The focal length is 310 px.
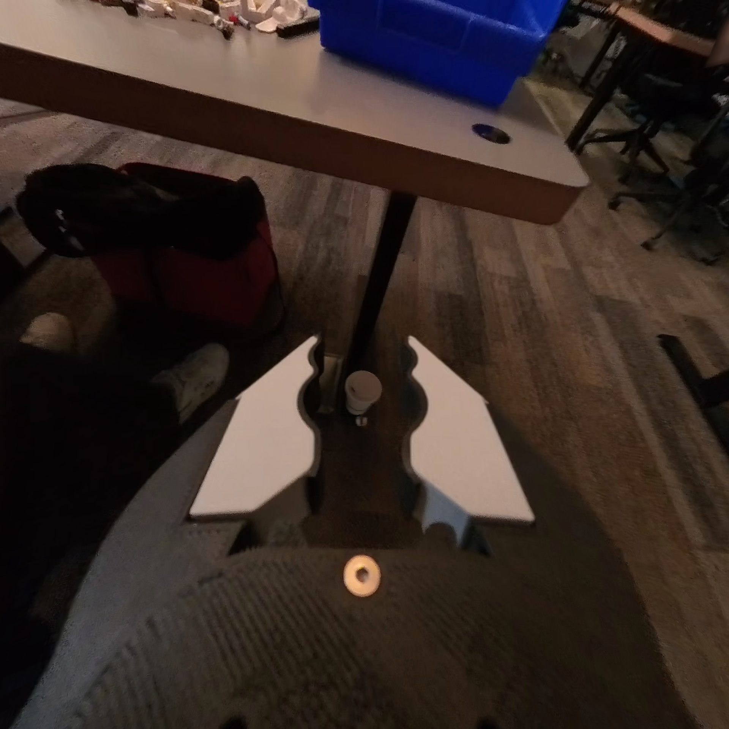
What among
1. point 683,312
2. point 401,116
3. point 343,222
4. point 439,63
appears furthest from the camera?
point 683,312

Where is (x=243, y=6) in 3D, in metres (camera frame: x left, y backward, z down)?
(0.116, -0.292, -0.342)

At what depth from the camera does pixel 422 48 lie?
271 mm

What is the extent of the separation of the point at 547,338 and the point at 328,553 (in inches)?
52.43

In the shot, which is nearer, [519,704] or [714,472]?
[519,704]

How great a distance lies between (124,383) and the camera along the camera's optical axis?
1.191 feet

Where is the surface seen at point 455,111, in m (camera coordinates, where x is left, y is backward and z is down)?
(-0.081, -0.271, -0.224)

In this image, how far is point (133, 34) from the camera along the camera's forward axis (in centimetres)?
23.0

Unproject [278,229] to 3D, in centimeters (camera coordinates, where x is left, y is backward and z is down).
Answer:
(34.5, -123.4, -54.5)

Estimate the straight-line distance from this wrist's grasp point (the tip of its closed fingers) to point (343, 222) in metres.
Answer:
1.334

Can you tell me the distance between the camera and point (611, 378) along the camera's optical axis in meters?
1.116

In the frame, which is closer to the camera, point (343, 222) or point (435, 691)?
point (435, 691)

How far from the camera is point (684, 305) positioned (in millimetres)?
1462

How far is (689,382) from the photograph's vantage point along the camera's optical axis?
1.147 meters

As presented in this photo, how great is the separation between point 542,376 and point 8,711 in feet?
4.052

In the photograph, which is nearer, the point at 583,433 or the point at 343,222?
the point at 583,433

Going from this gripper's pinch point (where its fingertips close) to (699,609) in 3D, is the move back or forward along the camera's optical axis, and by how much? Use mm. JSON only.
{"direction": "forward", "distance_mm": 595}

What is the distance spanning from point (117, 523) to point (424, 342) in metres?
1.032

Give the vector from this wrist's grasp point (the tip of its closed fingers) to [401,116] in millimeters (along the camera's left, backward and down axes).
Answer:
(-29, -88, -181)

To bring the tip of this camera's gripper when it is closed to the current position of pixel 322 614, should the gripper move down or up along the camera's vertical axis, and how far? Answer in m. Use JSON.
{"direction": "down", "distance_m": 0.052}

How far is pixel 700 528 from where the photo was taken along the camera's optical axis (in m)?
0.863

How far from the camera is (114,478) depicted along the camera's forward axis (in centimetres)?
31.6

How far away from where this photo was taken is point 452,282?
1255 millimetres

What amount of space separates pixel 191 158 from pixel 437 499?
1816 mm

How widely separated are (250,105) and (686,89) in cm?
284.2

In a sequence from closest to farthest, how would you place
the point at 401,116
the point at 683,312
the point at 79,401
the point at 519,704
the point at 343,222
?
the point at 519,704 → the point at 401,116 → the point at 79,401 → the point at 343,222 → the point at 683,312

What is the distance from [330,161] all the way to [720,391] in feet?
5.021
